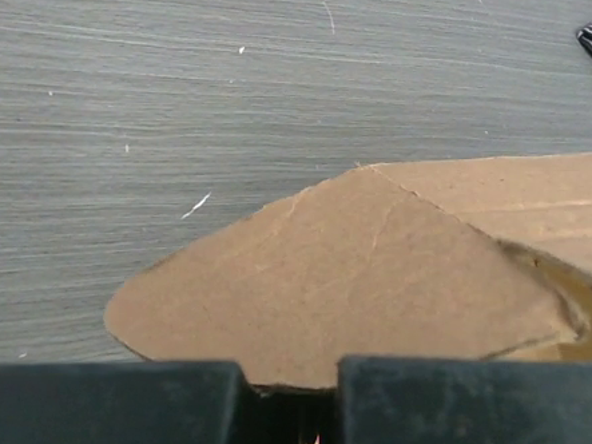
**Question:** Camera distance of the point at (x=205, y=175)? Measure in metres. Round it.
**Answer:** Depth: 0.34 metres.

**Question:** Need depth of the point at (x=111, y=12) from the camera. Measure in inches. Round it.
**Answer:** Depth: 14 inches.

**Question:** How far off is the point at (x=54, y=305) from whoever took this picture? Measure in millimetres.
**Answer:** Roughly 295 millimetres.

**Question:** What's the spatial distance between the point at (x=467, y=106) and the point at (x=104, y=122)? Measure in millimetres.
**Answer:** ~289 millimetres

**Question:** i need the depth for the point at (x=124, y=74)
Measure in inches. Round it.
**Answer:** That's 14 inches.

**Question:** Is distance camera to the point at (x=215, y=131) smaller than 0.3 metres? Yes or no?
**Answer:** No

